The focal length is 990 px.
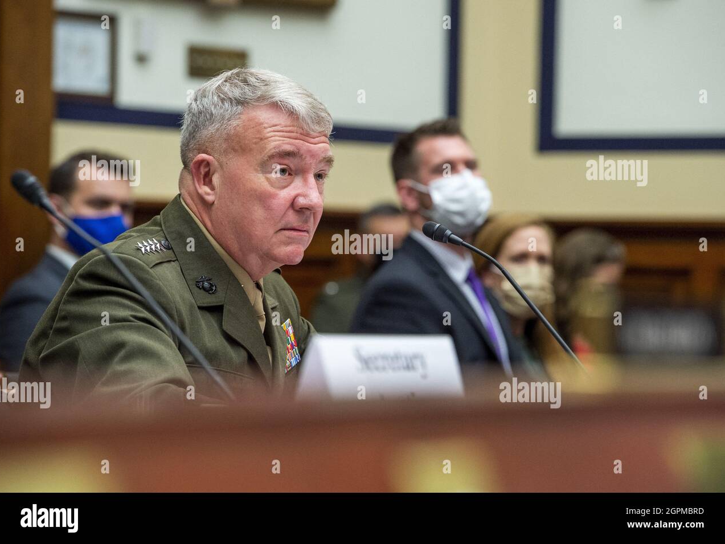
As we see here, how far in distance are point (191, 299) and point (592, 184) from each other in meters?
3.57

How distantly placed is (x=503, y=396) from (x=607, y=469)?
8 cm

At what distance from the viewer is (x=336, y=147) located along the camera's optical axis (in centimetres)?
441

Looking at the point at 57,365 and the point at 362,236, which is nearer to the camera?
the point at 57,365

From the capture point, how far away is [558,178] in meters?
4.79

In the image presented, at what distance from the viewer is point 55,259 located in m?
2.80

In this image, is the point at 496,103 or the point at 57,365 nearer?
the point at 57,365

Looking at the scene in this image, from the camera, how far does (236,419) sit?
0.56 m

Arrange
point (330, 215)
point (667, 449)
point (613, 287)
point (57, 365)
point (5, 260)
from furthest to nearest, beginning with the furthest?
1. point (330, 215)
2. point (613, 287)
3. point (5, 260)
4. point (57, 365)
5. point (667, 449)

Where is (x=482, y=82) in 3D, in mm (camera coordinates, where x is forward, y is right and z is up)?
(4824, 586, 922)

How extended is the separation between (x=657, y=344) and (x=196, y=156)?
787 millimetres

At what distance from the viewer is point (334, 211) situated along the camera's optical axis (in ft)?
14.6

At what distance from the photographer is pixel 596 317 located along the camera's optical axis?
224 centimetres

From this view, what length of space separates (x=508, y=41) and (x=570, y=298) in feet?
6.57

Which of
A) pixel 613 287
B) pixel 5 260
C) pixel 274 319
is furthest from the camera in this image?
pixel 613 287

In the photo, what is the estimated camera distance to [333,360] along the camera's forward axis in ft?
4.41

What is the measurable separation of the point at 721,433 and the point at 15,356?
7.61 ft

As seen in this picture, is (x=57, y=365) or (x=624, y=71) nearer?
(x=57, y=365)

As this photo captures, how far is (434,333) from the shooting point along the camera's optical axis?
7.79 ft

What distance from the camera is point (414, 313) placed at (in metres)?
2.40

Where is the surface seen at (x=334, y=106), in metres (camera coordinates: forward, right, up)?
(4.41, -0.13, 0.74)

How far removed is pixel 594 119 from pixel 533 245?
2026mm

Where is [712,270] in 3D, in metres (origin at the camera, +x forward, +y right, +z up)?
(4.85, 1.72, 0.01)
